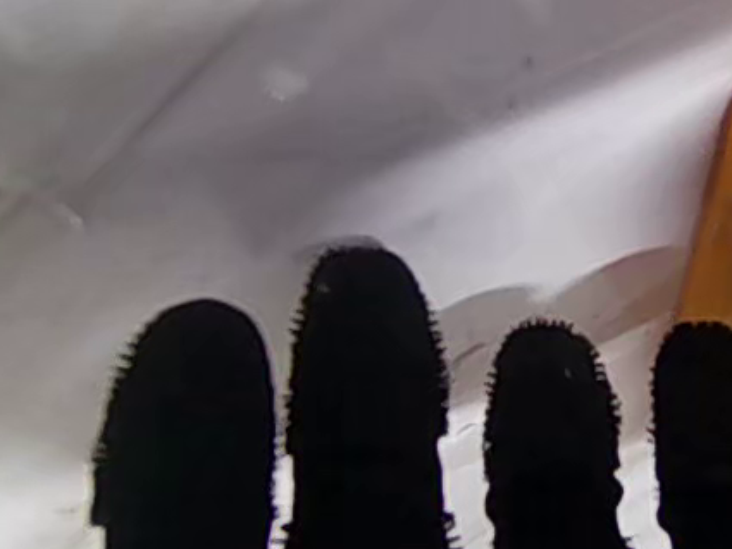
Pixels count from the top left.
(1) How far does pixel (236, 190) lie from the point of view of this shot? Answer in inches. Digits only.
Solution: 4.6
(2) I want to know how far pixel (92, 398) is from pixel (319, 33). Answer in inches. Digits only.
Solution: 2.7
(3) whether pixel (293, 259) is farther from the viewer than pixel (319, 33)
Write 1 for yes and 0 for no.
Solution: 1
(4) Who's closer to the camera, pixel (92, 398) or pixel (407, 131)?
Solution: pixel (407, 131)
(5) How far is pixel (407, 131) to pixel (236, 190)? Answer in inches. Digits only.
Solution: 0.8
(6) So how far away from us is pixel (410, 90) in this picture? Answer in inches. Digits only.
Solution: 4.3
(7) What distance is there between pixel (293, 259) and pixel (546, 16)? Answer in inches. Digits only.
Solution: 1.8
(8) Estimate the distance from the camera to pixel (546, 16). Answer in inches. Digits only.
Solution: 4.2
